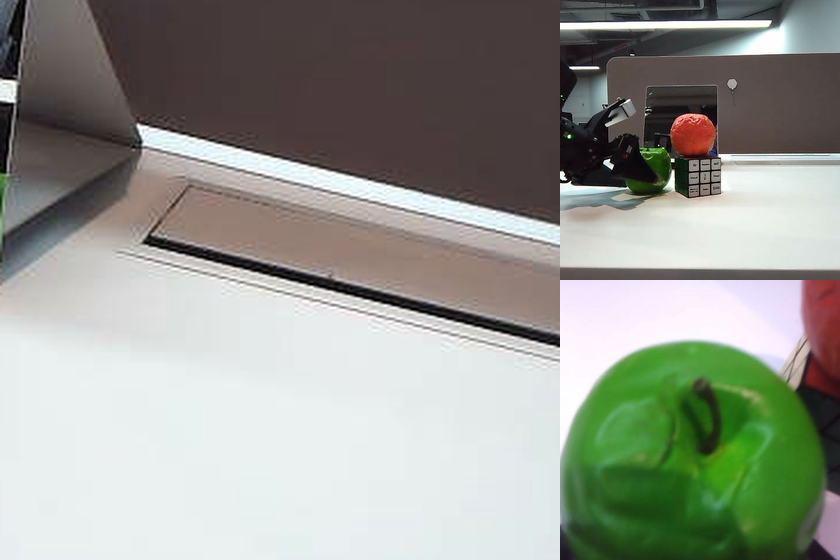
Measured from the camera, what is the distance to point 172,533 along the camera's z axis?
1.510ft

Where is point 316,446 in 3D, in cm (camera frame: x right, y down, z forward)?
(1.8, 8.4, 52.1)

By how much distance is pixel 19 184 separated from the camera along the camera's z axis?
67.8 centimetres

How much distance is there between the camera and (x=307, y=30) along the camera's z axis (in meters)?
0.71

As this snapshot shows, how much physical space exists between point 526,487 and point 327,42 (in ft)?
1.14

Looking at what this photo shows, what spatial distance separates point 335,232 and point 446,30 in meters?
0.15

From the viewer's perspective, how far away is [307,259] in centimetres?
68.1

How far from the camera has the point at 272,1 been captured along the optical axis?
2.325 feet

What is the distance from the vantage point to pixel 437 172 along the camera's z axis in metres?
0.74

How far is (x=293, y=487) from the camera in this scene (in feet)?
1.62

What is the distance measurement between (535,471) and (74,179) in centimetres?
36.7

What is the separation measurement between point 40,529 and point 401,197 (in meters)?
0.41

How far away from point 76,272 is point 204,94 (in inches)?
7.63

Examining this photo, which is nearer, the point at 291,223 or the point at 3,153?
the point at 3,153

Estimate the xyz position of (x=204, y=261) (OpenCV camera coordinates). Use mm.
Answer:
(-48, -11, 665)

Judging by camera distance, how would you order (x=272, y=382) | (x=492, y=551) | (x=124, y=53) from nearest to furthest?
(x=492, y=551) → (x=272, y=382) → (x=124, y=53)

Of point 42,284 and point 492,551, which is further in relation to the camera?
point 42,284

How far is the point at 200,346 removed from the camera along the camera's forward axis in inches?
23.03

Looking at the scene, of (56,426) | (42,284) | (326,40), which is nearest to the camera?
(56,426)

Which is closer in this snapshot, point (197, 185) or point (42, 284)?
point (42, 284)

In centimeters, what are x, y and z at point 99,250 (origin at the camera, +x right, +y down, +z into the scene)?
(-11.2, -1.8, 65.9)

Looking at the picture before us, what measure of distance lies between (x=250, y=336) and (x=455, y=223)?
229 mm

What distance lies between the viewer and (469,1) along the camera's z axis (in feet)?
2.21
